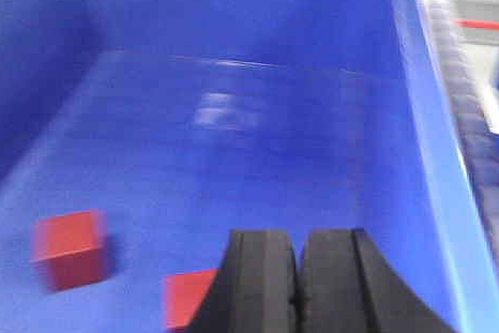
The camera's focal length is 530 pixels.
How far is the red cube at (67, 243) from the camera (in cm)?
34.8
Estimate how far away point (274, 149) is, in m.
0.485
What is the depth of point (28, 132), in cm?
47.8
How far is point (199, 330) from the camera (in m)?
0.081
